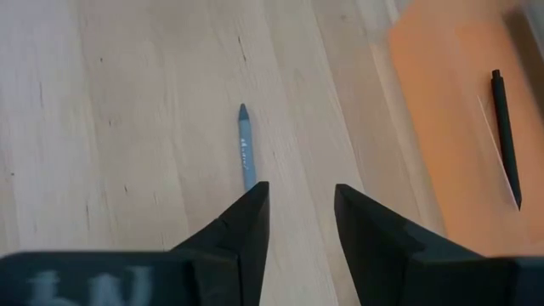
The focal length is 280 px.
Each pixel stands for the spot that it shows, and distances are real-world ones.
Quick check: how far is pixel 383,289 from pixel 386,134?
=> 0.199 m
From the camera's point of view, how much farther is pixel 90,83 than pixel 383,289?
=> 0.120 m
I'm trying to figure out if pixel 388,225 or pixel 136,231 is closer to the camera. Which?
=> pixel 388,225
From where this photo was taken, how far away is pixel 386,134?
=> 0.245 m
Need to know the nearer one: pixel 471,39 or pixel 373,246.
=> pixel 373,246
